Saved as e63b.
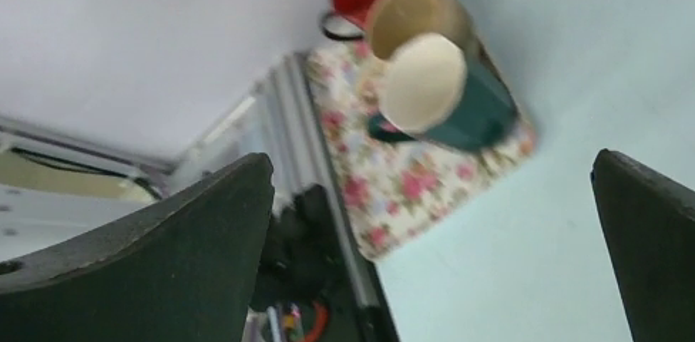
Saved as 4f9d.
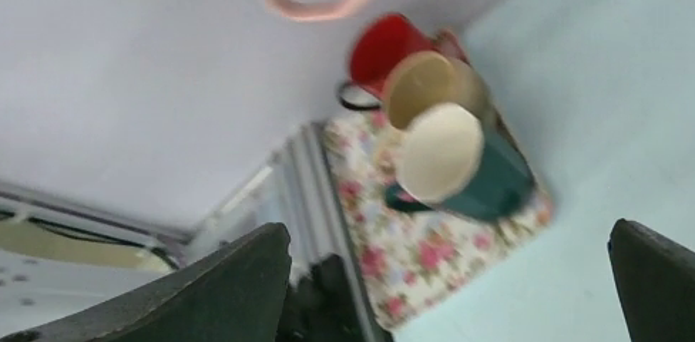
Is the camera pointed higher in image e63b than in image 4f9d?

No.

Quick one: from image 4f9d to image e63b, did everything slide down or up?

Up.

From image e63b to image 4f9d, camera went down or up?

Up.

